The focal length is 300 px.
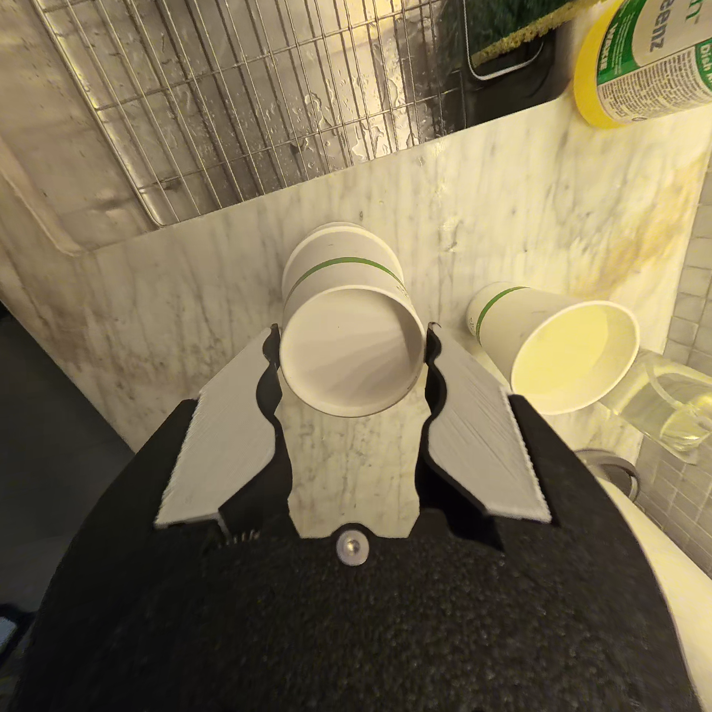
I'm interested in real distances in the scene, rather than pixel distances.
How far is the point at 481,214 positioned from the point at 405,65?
230 mm

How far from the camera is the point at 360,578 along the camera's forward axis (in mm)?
49

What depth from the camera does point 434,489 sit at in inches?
2.83

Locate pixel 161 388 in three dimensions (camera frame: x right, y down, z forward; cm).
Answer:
(-20.2, 3.4, 31.0)

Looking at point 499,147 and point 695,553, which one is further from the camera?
point 695,553

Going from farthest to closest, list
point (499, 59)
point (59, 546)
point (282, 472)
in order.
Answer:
point (59, 546) → point (499, 59) → point (282, 472)

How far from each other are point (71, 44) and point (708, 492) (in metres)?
0.844

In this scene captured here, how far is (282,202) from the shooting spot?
0.244 metres

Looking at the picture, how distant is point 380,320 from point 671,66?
0.222 meters

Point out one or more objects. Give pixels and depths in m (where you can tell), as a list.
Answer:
- top cup (348, 362): 0.128 m
- single upright paper cup (559, 354): 0.229 m
- clear glass dispenser (674, 408)

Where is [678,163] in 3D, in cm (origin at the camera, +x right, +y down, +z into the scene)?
(27.6, -16.5, 25.6)

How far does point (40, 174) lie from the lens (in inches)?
13.31

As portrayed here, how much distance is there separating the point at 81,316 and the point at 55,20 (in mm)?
309

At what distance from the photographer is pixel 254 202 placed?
0.793 feet

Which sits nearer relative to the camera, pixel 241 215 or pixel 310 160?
pixel 241 215

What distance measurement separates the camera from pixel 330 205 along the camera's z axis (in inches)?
9.74

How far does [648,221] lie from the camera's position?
27.6 cm

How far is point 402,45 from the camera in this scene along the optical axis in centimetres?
33.4
